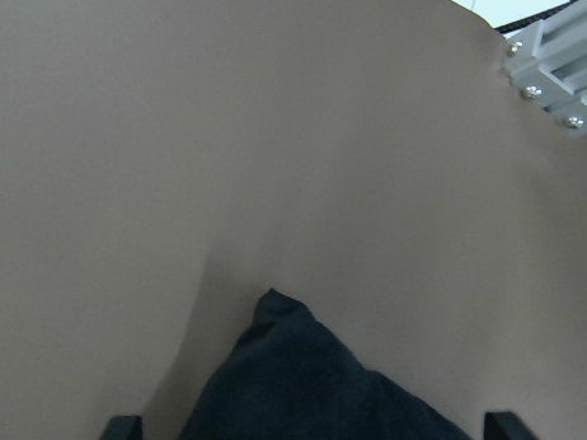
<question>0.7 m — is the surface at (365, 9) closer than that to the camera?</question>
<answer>yes</answer>
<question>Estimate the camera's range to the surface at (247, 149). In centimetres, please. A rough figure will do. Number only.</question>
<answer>25</answer>
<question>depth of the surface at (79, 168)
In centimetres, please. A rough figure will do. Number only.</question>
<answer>22</answer>
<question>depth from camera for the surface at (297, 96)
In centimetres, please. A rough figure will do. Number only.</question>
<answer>27</answer>
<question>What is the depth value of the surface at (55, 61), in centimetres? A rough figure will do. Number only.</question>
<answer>22</answer>
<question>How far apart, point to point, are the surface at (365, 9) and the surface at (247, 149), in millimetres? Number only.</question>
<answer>105</answer>
